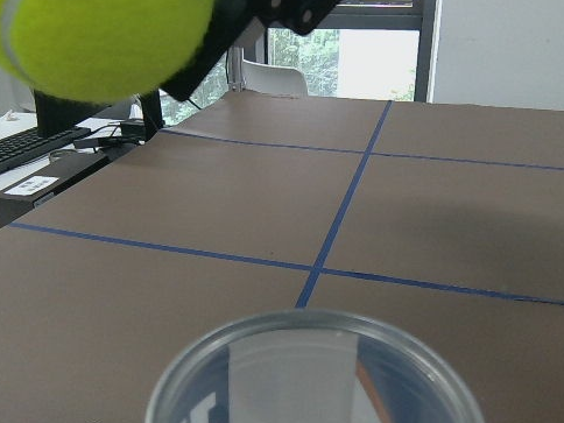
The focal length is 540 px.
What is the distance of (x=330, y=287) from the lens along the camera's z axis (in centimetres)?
55.7

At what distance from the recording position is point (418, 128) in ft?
3.49

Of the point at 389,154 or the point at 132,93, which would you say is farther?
the point at 389,154

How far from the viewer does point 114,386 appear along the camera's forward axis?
1.415ft

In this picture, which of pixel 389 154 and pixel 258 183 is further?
pixel 389 154

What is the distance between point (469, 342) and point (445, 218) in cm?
24.9

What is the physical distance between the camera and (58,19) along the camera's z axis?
0.12 meters

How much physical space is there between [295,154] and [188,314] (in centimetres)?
46.4

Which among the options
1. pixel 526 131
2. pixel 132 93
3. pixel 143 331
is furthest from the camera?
pixel 526 131

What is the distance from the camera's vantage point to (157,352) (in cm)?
46.8

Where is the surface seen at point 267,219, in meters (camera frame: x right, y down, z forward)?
(-0.019, 0.010, 0.697)

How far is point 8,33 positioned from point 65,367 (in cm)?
39.1

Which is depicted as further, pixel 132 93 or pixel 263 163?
pixel 263 163

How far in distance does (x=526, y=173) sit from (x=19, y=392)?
2.446ft

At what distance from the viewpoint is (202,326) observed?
0.50m

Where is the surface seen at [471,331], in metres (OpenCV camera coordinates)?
(0.172, 0.109, 0.491)

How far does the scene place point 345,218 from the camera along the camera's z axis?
2.292 ft

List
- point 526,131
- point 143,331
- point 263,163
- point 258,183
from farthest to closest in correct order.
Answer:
1. point 526,131
2. point 263,163
3. point 258,183
4. point 143,331

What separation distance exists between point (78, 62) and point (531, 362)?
1.462 ft

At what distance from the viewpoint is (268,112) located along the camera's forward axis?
117.8cm

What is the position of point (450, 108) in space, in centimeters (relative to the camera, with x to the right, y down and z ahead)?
(37.5, -22.8, 119.3)

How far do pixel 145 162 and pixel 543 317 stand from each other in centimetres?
63.5

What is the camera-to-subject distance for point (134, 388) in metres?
0.43
